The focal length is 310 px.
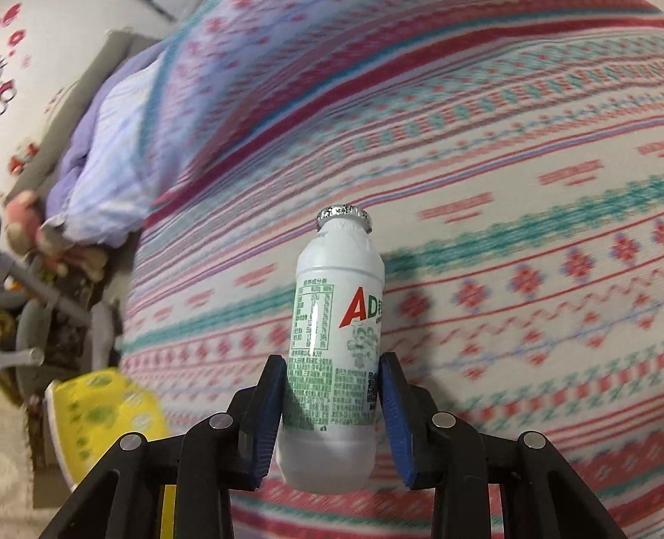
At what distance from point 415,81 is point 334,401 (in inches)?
8.19

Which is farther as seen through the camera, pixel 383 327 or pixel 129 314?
pixel 129 314

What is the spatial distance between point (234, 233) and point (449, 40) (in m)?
0.23

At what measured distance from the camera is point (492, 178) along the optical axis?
13.9 centimetres

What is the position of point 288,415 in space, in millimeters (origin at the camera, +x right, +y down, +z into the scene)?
(-13, 40, 86)

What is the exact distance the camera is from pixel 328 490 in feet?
0.26

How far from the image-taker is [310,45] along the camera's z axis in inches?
6.41

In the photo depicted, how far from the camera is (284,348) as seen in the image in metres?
0.18

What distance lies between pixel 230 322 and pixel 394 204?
0.14 m

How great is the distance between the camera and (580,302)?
102 mm

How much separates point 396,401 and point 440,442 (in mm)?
17

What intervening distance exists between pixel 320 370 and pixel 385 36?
21.4 centimetres

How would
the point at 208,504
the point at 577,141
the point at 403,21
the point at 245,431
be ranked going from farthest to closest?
the point at 403,21, the point at 577,141, the point at 245,431, the point at 208,504

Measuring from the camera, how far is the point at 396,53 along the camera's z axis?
17.4 cm

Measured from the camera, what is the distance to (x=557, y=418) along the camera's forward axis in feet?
0.31

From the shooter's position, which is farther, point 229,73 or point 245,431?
point 229,73

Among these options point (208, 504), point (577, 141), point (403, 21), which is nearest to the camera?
point (208, 504)

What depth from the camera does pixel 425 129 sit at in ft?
0.55

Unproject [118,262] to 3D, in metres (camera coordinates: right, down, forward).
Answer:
(-1.079, -0.100, 1.267)

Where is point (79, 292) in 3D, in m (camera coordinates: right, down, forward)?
(-1.350, 0.053, 1.220)

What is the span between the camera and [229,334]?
0.697 ft

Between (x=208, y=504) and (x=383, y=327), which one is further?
(x=383, y=327)

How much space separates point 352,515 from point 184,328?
0.665 ft
